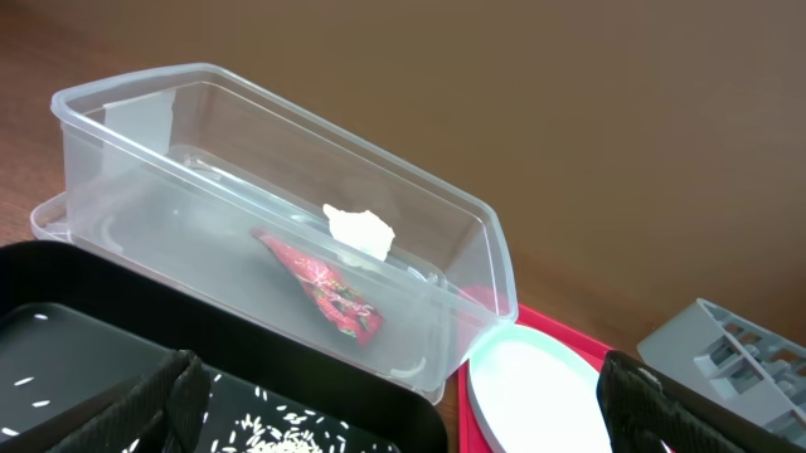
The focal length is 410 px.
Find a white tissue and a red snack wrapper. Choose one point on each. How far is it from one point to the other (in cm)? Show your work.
White tissue: at (359, 230), depth ≈ 37.7 cm
Red snack wrapper: at (354, 315), depth ≈ 28.2 cm
Offset in the image plane ≈ 5.8 cm
Depth offset = 37.7 − 28.2 = 9.5 cm
Distance = √(offset in the image plane² + depth offset²) = √(5.8² + 9.5²) = 11.1 cm
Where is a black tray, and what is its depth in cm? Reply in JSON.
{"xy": [121, 318], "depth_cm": 24.5}
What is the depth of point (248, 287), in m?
0.277
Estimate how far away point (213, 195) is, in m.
0.237
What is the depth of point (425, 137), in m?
0.591
